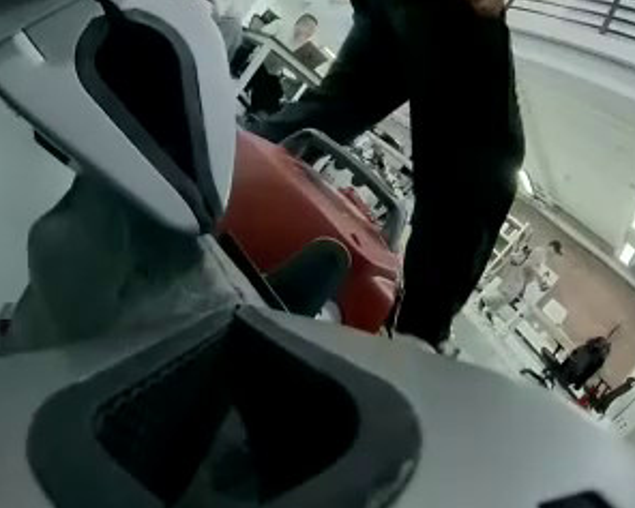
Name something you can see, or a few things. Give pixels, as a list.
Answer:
- grey dust bag [86,241]

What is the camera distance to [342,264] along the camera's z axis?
6.25 inches

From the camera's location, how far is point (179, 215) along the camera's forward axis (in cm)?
9.9

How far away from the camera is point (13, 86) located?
56 millimetres

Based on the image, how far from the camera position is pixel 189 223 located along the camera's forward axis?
0.103m

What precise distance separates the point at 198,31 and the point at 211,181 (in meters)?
0.061

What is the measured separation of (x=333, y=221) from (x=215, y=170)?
0.110 metres

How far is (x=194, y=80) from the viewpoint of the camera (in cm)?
10.2

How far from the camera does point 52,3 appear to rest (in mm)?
56

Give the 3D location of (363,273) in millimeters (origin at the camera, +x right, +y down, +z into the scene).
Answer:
(30, 13, 221)

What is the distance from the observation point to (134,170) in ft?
0.281

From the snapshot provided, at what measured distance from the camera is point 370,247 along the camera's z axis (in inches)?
9.29

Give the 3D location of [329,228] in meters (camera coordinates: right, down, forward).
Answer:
(0.007, -0.016, 0.206)
